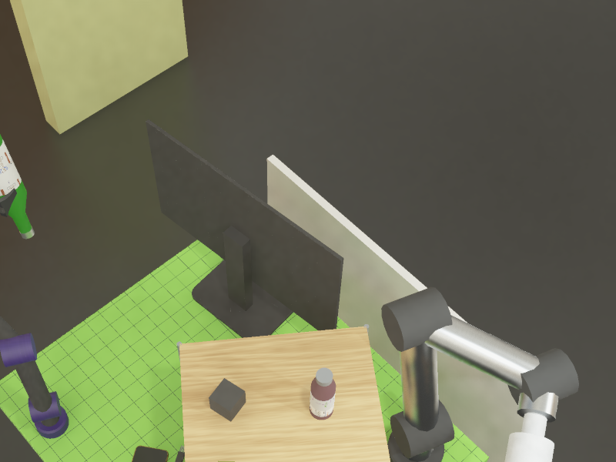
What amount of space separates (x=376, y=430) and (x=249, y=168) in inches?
76.72

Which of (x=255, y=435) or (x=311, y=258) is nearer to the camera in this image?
(x=255, y=435)

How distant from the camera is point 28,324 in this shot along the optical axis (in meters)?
3.175

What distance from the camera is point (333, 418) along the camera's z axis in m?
1.768

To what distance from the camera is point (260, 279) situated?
2.112 meters

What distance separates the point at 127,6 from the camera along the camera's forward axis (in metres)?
3.462

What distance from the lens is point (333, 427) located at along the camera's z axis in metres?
1.758

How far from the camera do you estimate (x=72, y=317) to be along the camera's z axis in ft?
10.479

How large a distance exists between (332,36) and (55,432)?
95.24 inches

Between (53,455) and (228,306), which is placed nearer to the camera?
(53,455)

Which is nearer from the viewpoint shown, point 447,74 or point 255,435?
point 255,435

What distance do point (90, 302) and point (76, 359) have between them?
1104 millimetres

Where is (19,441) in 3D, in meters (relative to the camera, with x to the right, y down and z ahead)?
(-0.892, 0.651, 2.941)

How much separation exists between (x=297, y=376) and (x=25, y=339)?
51.4 cm

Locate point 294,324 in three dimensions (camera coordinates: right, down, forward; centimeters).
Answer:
(-3.1, 21.8, 221.3)

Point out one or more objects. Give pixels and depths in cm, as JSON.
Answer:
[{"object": "bottle", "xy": [323, 394], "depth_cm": 168.0}]

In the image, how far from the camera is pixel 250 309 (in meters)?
2.221

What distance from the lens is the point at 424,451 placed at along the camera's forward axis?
75.51 inches
